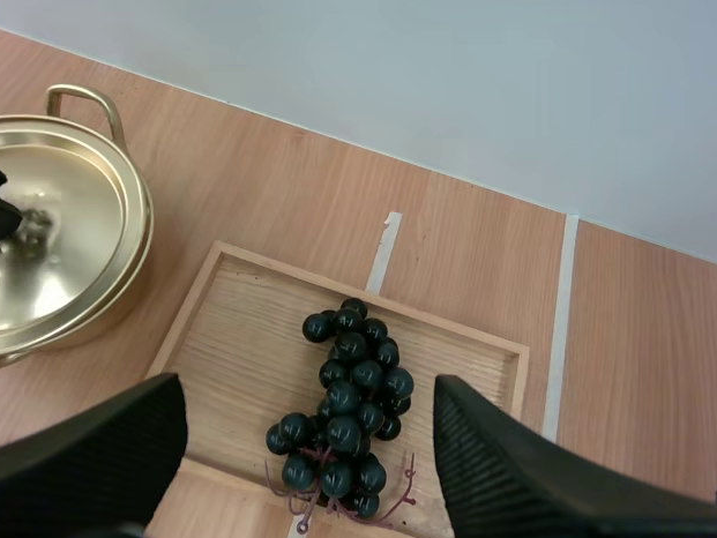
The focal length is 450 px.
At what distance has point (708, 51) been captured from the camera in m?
0.27

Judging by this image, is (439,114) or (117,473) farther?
(439,114)

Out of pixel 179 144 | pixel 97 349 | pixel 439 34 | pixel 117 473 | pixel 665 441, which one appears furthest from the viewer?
pixel 179 144

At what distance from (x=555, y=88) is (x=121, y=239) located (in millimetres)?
315

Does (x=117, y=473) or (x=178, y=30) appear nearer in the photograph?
(x=117, y=473)

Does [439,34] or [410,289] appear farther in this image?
[410,289]

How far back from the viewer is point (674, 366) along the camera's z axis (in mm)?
380

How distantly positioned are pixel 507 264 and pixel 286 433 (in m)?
0.24

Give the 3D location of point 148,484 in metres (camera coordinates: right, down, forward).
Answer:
(-0.046, 0.047, 0.096)

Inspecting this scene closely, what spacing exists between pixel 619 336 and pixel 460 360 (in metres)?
0.15

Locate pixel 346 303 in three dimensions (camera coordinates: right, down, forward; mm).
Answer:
(-9, 25, 333)

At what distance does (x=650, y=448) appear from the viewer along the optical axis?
0.35 m

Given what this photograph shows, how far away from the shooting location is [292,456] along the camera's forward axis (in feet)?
0.93

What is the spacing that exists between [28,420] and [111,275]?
0.13m

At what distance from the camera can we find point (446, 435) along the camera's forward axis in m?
0.10

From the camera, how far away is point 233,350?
1.097 ft

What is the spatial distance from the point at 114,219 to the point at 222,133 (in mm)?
161

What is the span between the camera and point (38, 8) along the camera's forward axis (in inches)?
15.61

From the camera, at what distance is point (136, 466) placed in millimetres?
92

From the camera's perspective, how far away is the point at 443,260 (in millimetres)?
395

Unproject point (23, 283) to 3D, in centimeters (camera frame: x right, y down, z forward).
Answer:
(-20.4, 0.9, 27.0)

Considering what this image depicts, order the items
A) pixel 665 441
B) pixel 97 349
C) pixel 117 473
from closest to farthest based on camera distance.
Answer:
pixel 117 473 → pixel 97 349 → pixel 665 441

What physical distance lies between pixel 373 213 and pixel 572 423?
0.24 m
